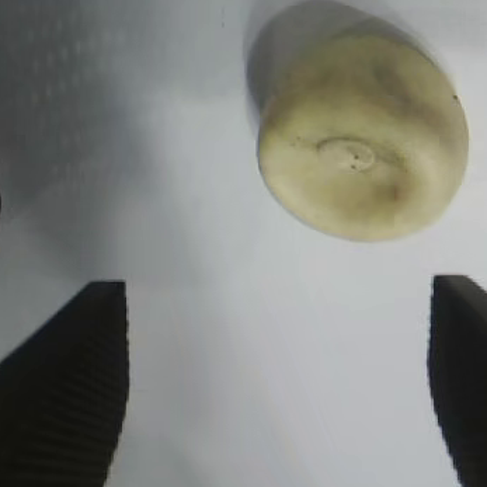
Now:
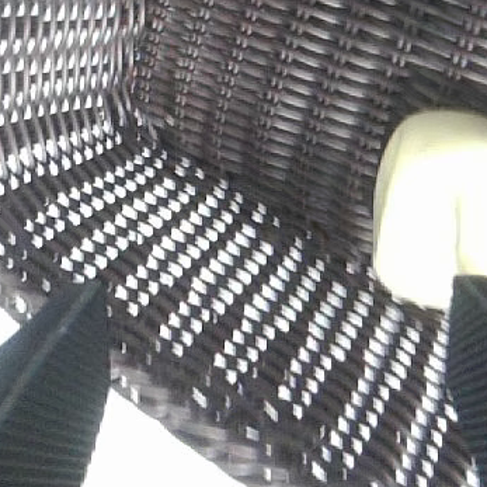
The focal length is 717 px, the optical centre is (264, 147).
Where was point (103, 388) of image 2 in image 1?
on the gripper
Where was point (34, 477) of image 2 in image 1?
on the gripper
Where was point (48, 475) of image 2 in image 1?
on the gripper
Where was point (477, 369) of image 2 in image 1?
on the gripper
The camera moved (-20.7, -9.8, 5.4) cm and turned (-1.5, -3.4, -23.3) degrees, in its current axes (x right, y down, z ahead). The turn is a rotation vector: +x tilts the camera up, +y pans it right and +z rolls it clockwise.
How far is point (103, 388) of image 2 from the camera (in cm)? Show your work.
Match in image 1: it moves with the camera, so can't triangulate
Depth by eye ≈ 11.7 cm
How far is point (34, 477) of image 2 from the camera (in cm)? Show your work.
Match in image 1: it moves with the camera, so can't triangulate
Depth by eye ≈ 8.9 cm
